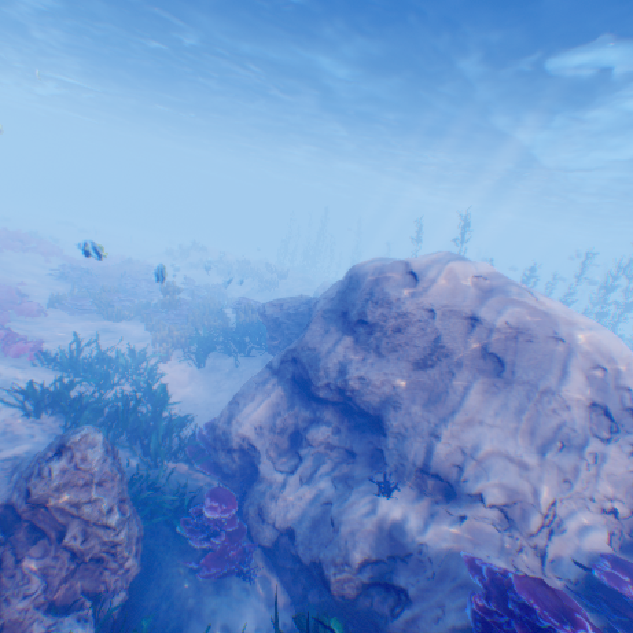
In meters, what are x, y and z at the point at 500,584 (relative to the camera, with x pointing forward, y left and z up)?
(5.65, -2.26, -3.35)

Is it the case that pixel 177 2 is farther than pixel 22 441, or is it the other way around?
pixel 177 2

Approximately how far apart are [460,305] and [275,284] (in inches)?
944

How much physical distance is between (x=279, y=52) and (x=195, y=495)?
18.7 meters

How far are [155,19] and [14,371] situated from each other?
619 inches

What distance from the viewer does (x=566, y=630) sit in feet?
15.5

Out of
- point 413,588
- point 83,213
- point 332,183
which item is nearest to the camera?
point 413,588

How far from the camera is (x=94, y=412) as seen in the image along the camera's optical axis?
989 cm

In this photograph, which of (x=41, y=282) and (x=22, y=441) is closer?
(x=22, y=441)

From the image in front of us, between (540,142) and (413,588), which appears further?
(540,142)

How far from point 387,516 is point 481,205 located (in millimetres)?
57587

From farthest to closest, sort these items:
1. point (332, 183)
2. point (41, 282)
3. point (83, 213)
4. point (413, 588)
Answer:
point (83, 213), point (332, 183), point (41, 282), point (413, 588)

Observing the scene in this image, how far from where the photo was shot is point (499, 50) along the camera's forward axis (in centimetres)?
1583

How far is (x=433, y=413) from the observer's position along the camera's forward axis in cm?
811

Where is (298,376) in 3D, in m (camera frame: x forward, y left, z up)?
(9.65, 0.43, -1.34)

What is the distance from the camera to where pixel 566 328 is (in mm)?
8469

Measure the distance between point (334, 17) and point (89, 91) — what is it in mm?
28547

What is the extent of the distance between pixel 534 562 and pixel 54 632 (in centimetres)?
670

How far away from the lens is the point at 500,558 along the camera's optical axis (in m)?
6.45

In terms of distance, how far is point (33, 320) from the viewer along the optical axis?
16651 mm

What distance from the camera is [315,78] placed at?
22064 millimetres

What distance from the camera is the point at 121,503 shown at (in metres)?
6.46

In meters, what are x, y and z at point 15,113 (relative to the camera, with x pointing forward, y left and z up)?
(58.76, 42.50, 28.59)
